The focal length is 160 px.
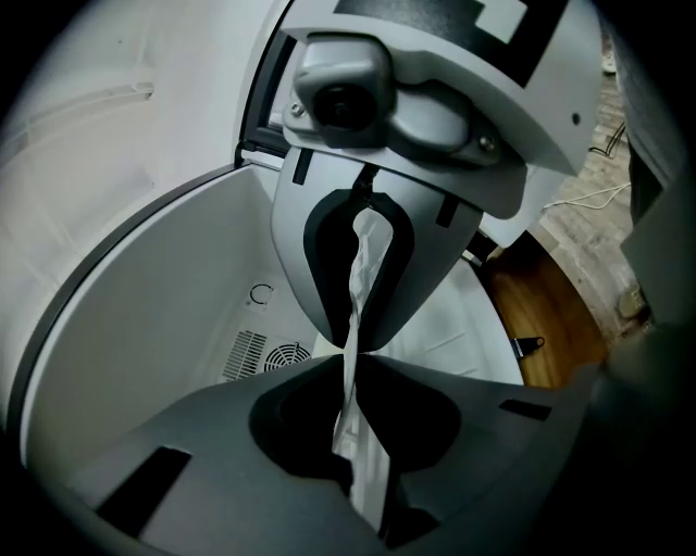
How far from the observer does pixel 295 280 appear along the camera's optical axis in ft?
0.349

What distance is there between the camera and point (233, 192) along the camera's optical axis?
0.568ft

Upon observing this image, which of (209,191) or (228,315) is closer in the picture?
(209,191)

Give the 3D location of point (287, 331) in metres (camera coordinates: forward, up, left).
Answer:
(0.270, -0.095, 0.107)

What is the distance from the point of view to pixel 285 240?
99 mm

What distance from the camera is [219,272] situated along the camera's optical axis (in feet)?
0.649

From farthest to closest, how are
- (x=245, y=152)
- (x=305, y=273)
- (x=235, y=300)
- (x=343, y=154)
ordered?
(x=235, y=300) → (x=245, y=152) → (x=305, y=273) → (x=343, y=154)

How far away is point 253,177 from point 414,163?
9.15 inches

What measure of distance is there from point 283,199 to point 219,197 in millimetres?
138

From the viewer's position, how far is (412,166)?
66mm

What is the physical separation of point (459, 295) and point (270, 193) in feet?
1.213

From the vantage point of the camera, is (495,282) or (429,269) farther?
(495,282)

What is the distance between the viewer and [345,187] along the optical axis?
0.080 metres

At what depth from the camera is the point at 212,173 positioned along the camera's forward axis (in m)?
0.147

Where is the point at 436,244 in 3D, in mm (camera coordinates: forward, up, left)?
(81, 18, -47)

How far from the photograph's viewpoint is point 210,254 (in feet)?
0.568

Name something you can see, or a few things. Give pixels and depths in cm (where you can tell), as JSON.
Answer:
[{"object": "thin white panel", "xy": [367, 261]}, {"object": "fan vent", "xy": [285, 357], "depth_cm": 24.8}]

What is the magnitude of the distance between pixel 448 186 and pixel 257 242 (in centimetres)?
29.5
